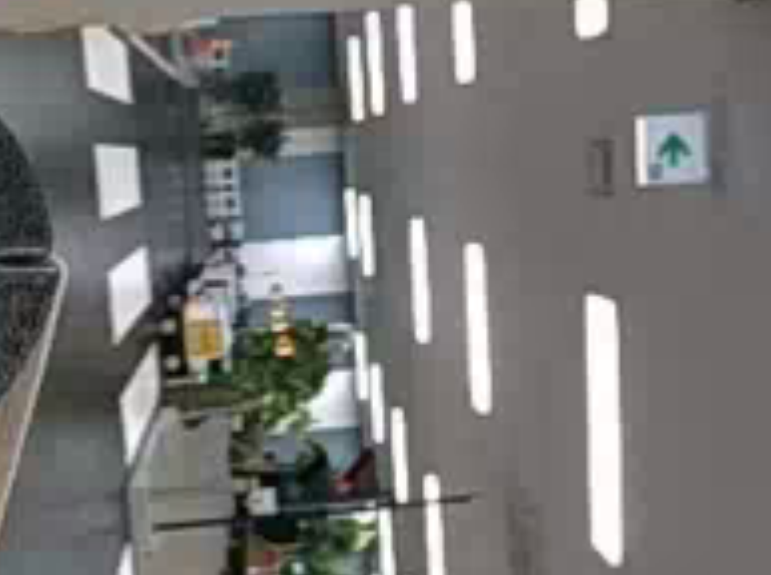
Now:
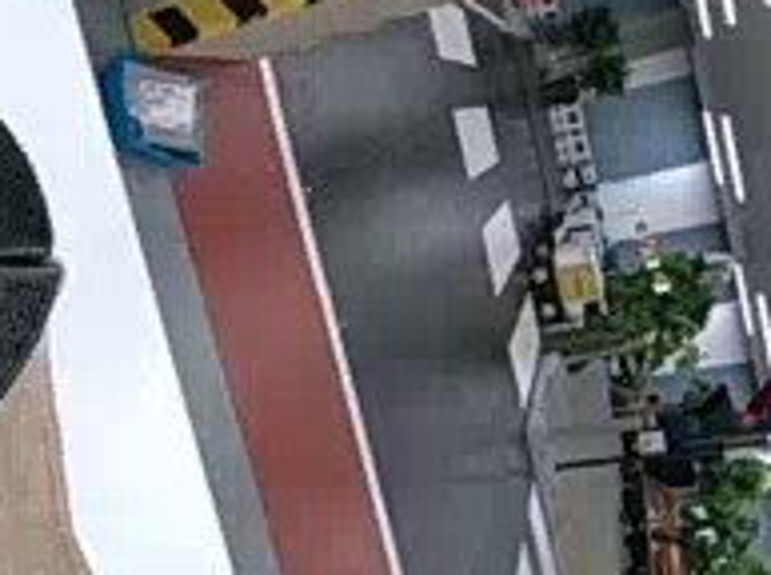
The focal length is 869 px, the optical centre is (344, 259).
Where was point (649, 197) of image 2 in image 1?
[288, 261]
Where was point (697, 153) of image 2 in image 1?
[336, 226]
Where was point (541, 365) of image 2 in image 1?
[155, 419]
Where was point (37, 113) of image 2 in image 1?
out of view
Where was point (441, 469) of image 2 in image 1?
[12, 534]
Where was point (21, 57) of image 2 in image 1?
out of view
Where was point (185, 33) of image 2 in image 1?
out of view
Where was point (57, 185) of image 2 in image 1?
out of view
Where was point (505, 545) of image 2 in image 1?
out of view
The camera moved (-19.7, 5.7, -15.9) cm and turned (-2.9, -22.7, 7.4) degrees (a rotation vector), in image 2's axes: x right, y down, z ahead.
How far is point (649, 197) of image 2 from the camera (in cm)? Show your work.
Match in image 1: (288, 261)
Lens distortion: small
Corrected for the turn = (288, 261) rotated by (2.9, 22.7, -7.4) degrees = (640, 200)
Shift in x = 640 − 649 = -9 px, too small to triangulate
Estimated depth ≈ 1211.9 cm
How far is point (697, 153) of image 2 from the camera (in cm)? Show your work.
Match in image 1: (336, 226)
Lens distortion: small
Corrected for the turn = (336, 226) rotated by (2.9, 22.7, -7.4) degrees = (690, 155)
Shift in x = 690 − 697 = -7 px, too small to triangulate
Estimated depth ≈ 1189.3 cm
